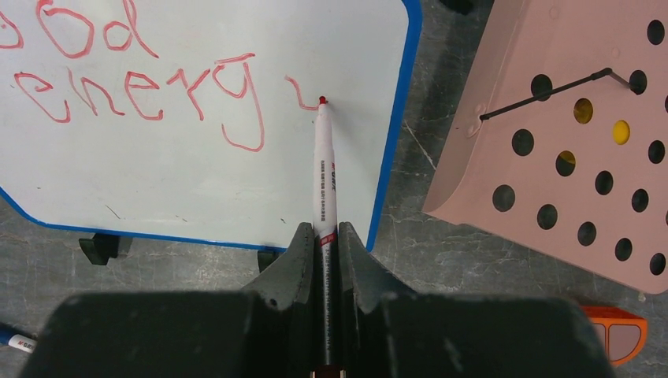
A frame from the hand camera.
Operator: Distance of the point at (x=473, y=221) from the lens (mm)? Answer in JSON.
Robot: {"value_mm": 239}
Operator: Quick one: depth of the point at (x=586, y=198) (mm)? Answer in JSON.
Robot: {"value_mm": 264}
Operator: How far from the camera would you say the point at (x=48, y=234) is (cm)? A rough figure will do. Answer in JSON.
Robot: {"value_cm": 32}
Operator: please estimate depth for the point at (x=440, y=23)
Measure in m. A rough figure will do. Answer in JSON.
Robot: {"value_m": 0.31}
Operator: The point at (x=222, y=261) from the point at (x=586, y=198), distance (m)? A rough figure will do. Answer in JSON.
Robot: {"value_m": 0.31}
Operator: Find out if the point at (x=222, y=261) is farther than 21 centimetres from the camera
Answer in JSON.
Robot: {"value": true}
